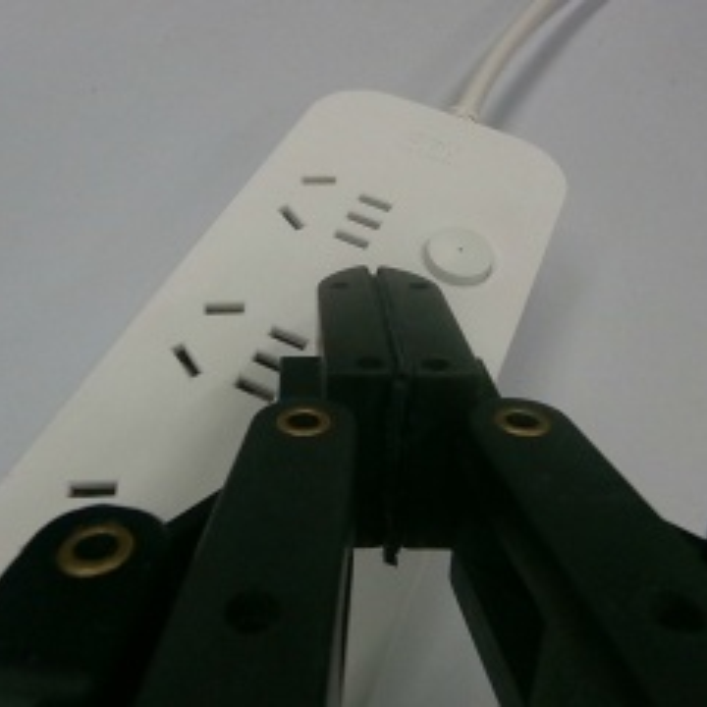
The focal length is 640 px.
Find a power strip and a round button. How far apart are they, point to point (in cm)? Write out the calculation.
Power strip: at (396, 163), depth ~ 15.4 cm
Round button: at (461, 257), depth ~ 13.6 cm
Difference in the image plane ~ 2.8 cm
Depth difference = 15.4 - 13.6 = 1.8 cm
Total distance = sqrt(difference in the image plane**2 + depth difference**2) = sqrt(2.8**2 + 1.8**2) = 3.3 cm
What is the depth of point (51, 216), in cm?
18.3
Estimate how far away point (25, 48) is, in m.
0.229
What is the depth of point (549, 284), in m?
0.177
